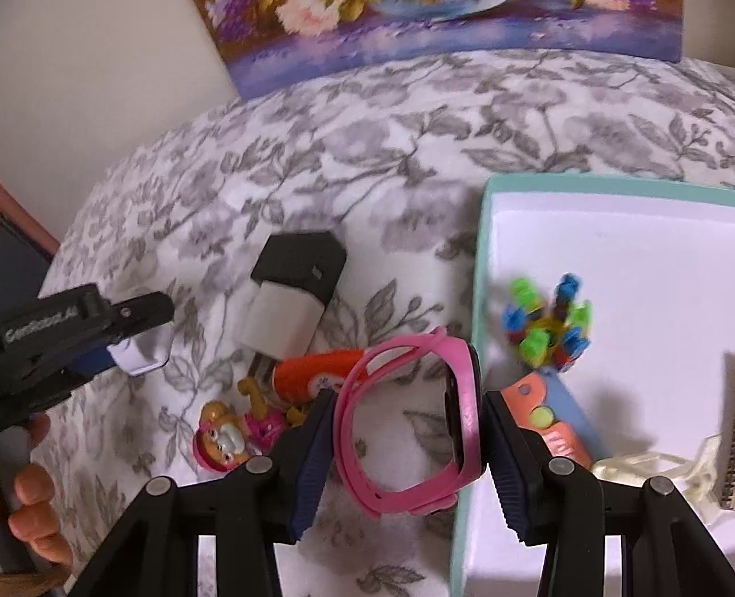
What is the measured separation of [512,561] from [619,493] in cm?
9.8

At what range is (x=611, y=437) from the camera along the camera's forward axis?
130mm

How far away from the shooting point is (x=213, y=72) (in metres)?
0.441

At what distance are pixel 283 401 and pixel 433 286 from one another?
0.106 meters

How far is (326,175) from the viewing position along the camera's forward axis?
28.2 cm

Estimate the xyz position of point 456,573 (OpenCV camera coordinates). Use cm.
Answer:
(3.3, 11.2, 10.9)

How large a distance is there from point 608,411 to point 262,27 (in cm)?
51.6

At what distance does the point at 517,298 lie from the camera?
0.141 metres

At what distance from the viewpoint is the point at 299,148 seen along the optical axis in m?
0.295

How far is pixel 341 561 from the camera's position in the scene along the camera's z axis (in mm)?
149

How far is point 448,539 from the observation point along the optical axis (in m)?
0.139

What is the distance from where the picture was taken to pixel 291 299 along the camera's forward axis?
0.665 feet

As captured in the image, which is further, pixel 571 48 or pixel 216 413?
pixel 571 48

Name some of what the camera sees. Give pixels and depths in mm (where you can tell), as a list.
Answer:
- orange tube [313,368]: 179 mm
- pink watch [413,420]: 173 mm
- clear clip [664,465]
- pink figurine [235,431]: 174 mm
- floral bedspread [341,141]: 282 mm

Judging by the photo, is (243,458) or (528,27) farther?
(528,27)

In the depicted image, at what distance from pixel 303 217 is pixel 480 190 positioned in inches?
5.24

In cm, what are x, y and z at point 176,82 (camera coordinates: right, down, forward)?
(-33.4, -36.2, 45.5)

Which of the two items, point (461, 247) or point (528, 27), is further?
point (528, 27)
